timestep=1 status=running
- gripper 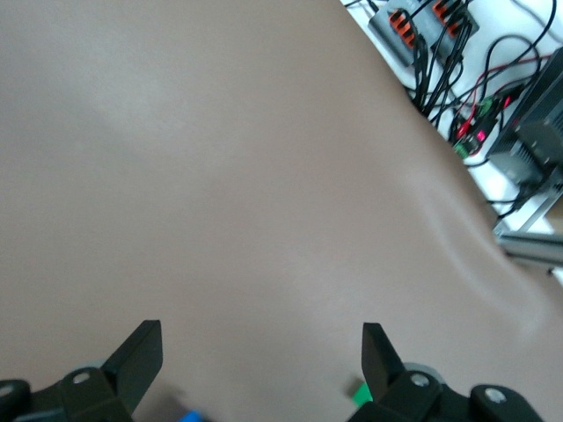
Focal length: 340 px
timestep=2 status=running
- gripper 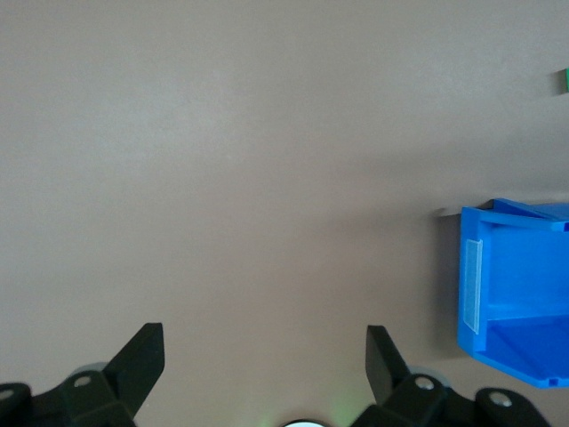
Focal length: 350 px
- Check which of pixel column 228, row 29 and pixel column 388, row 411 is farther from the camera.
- pixel column 228, row 29
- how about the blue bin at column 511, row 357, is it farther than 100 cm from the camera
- no
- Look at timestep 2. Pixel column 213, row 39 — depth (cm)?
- 52.3 cm
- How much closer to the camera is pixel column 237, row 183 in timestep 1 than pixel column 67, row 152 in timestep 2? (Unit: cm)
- 8.0 cm
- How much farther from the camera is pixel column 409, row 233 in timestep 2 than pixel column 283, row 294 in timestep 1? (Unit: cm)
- 7.7 cm
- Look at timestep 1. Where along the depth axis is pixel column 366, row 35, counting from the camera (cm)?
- 51.8 cm
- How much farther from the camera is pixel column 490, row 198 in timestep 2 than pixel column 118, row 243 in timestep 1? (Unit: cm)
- 10.8 cm
